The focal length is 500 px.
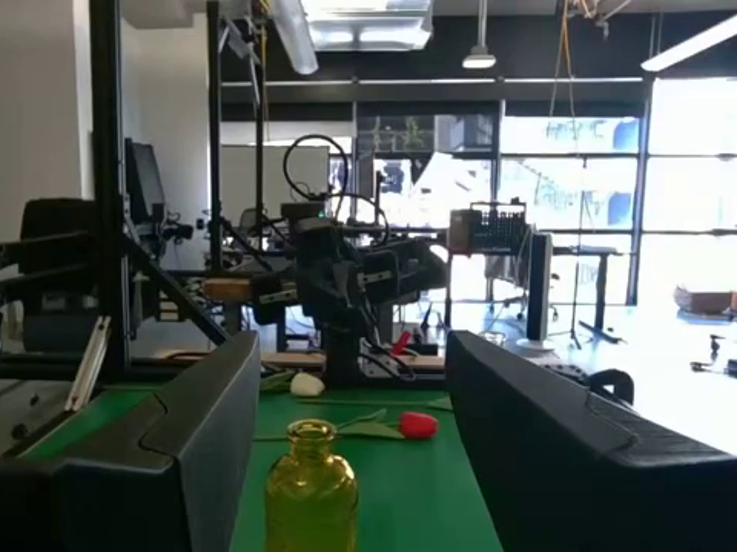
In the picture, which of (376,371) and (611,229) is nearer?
(376,371)

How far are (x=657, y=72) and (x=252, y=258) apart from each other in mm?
4342

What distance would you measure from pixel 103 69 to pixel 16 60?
155.50 inches

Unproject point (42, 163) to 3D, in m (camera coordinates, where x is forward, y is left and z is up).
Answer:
(3.642, 2.562, 0.887)

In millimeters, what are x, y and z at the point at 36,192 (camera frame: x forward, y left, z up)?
(3657, 2622, 660)

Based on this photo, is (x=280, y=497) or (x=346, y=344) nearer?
(x=280, y=497)

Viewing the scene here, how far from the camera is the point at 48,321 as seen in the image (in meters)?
2.27

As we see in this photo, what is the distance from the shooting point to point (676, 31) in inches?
181.30

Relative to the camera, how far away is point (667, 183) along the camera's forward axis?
4.74 meters

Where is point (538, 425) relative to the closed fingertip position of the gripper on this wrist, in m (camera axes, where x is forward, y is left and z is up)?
(-0.032, -0.026, -0.005)

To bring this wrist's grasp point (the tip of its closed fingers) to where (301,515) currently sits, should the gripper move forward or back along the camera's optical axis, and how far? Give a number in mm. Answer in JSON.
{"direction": "forward", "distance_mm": 198}

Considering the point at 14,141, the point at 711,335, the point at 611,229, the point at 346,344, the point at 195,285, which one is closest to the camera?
the point at 346,344

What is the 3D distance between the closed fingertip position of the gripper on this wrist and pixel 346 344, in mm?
661

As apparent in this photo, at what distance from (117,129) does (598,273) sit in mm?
4574

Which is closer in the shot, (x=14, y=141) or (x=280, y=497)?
(x=280, y=497)

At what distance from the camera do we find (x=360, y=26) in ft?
13.13

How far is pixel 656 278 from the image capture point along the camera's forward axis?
482.2 cm

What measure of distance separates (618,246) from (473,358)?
17.201ft

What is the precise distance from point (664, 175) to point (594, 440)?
17.817ft

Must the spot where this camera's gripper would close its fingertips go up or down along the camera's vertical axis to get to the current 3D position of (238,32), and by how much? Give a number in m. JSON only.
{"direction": "up", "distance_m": 1.113}

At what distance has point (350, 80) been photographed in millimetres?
4621

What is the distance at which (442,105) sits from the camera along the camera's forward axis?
465.9cm

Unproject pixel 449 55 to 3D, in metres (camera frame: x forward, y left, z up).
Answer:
(4.602, -0.724, 2.013)

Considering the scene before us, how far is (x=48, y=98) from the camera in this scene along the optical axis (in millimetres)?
3598

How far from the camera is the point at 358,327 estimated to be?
2.456 feet

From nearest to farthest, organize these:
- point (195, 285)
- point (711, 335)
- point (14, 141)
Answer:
point (195, 285)
point (14, 141)
point (711, 335)

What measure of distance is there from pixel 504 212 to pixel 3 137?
3.97m
